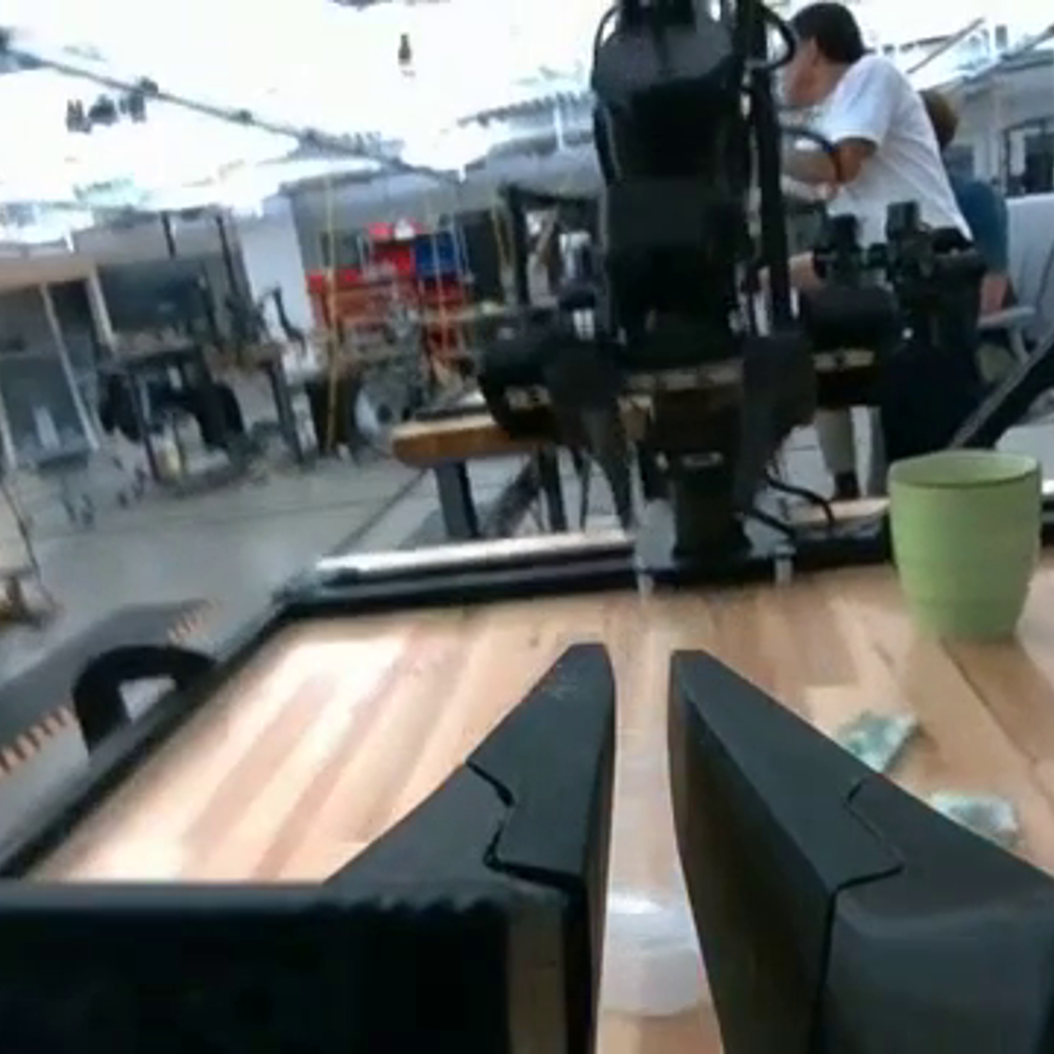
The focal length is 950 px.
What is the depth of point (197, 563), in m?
4.036
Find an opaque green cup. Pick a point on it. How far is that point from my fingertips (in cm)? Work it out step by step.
Where the fingertips would meet: at (651, 701), depth: about 11.0 cm
Opaque green cup: at (961, 493), depth: about 55.6 cm
Forward = object depth - fingertip depth = 55.6 - 11.0 = 44.6 cm
Right of the fingertips: about 22.4 cm
Down from the fingertips: about -4.4 cm
Straight-line distance = sqrt(forward^2 + right^2 + down^2) = sqrt(44.6^2 + 22.4^2 + (-4.4)^2) = 50.1 cm
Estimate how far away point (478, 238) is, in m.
4.565
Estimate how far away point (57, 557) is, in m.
4.596
